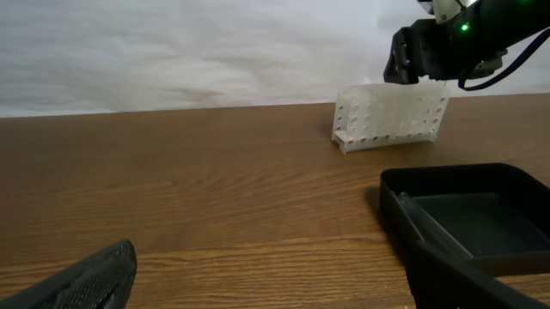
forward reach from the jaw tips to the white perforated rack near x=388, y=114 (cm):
35.8
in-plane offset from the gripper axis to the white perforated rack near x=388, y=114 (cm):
17.9 right, then 6.3 down
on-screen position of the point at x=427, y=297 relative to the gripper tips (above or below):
below
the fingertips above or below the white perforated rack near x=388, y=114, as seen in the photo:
below
